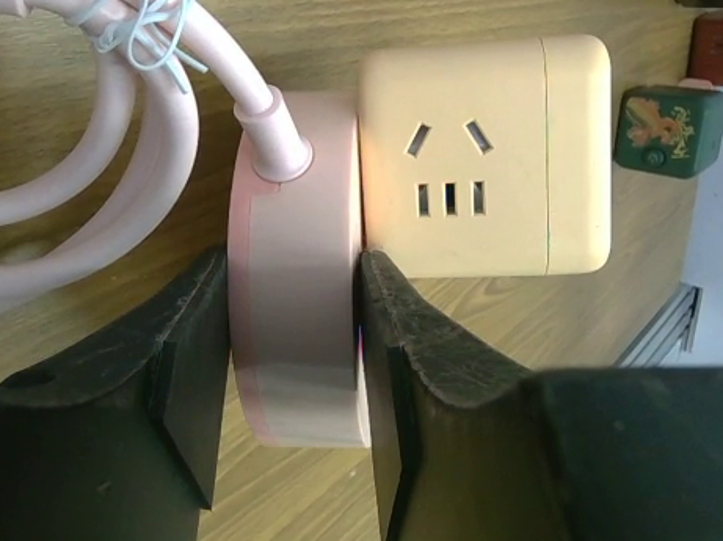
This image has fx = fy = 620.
Question: Packing a shelf left to right in the order shown in the photo, does the pink socket go in after or before the beige plug?
Answer: Before

Question: Suppose a bug flipped the camera feed horizontally. Would the pink socket then show up to the left or right of the beige plug?
Answer: Right

